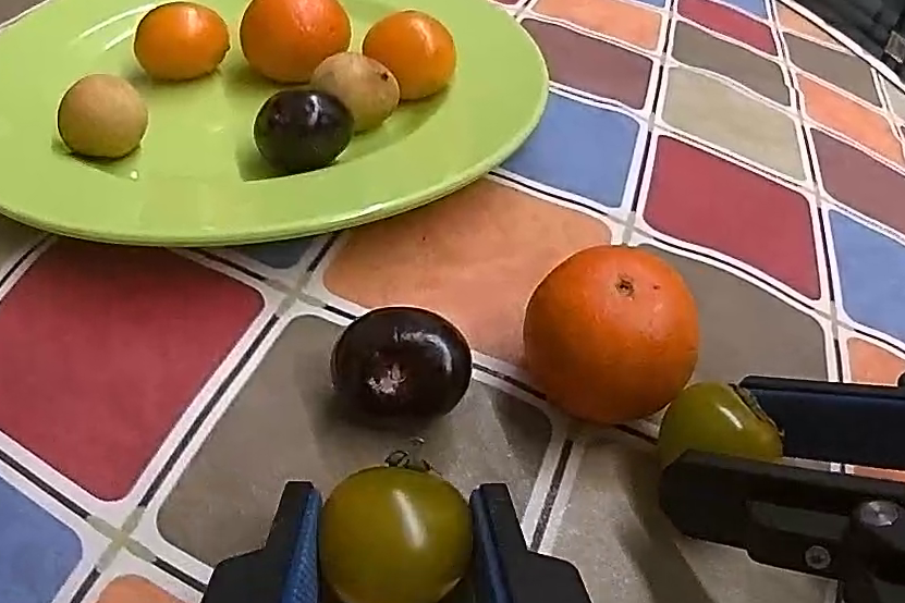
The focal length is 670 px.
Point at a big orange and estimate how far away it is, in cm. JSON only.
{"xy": [610, 327], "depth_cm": 13.1}
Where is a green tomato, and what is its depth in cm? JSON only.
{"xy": [392, 533], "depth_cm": 10.7}
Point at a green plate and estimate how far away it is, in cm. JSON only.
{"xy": [198, 184], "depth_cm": 17.5}
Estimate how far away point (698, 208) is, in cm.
21.0
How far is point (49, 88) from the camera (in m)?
0.211
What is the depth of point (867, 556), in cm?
8.1
